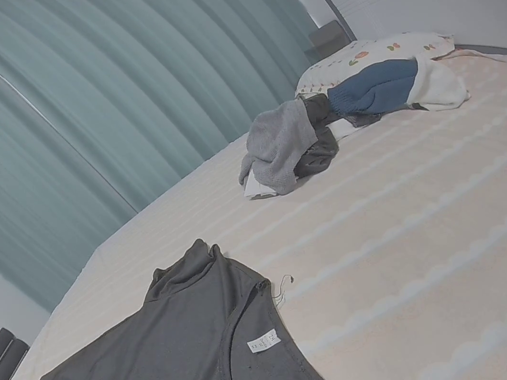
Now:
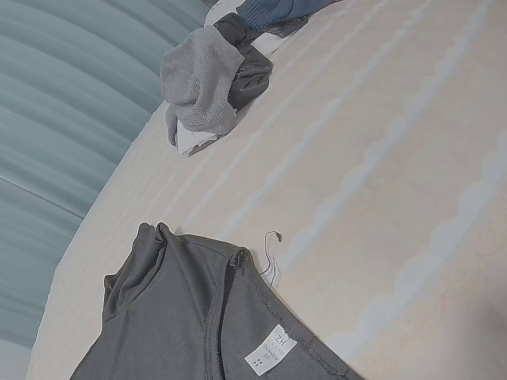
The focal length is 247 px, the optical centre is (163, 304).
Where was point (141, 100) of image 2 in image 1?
[223, 126]
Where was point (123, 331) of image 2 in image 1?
[161, 311]
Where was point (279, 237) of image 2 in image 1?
[292, 279]
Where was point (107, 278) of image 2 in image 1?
[157, 271]
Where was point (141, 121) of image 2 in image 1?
[217, 146]
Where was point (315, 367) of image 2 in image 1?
[286, 355]
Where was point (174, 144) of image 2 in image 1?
[242, 184]
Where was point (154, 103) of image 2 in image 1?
[233, 134]
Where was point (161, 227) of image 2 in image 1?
[215, 247]
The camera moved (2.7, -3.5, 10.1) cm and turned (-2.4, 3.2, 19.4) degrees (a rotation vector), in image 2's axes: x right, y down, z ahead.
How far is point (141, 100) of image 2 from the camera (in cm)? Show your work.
In image 1: (223, 126)
Lens distortion: too large to triangulate
Depth ~ 114.5 cm
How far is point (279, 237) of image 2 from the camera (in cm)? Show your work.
In image 1: (292, 279)
Lens distortion: too large to triangulate
Depth ~ 17.6 cm
